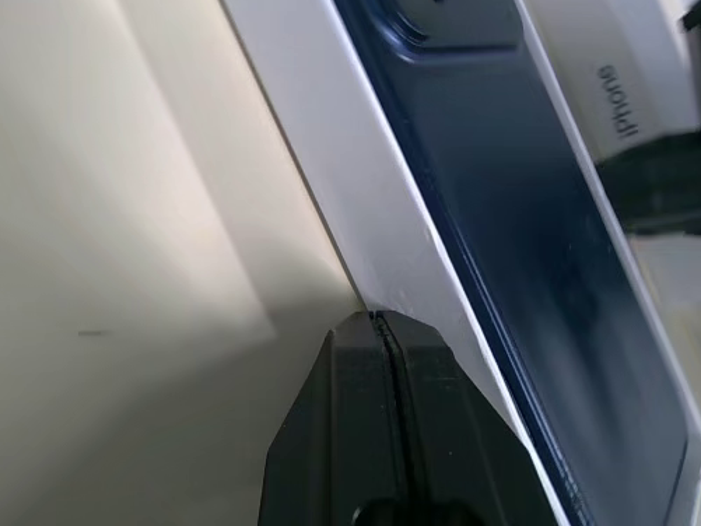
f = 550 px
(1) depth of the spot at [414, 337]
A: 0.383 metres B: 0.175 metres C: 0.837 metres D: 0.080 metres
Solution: D
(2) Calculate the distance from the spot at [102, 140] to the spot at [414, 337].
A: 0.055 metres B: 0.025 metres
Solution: A
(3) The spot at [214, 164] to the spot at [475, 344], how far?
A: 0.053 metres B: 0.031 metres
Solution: A
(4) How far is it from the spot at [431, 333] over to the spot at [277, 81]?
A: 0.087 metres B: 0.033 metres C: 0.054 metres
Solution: C
